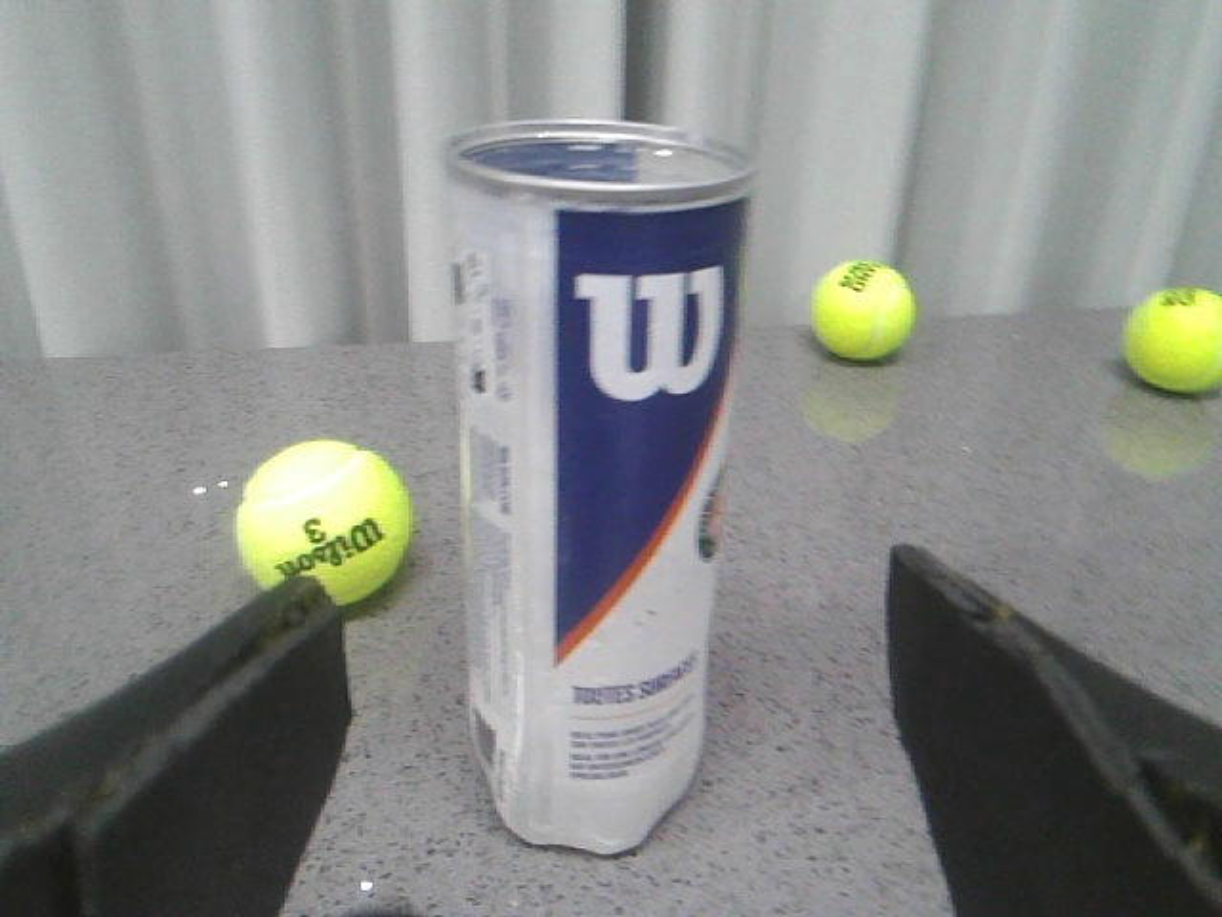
[request] The tennis can seen at (602,497) width?
[reply] 7cm
[request] Need to know the nearer one: the ball seen at (321,522) or the tennis can seen at (602,497).
[reply] The tennis can
[request] Guess the length of the tennis can seen at (602,497).
[reply] 21cm
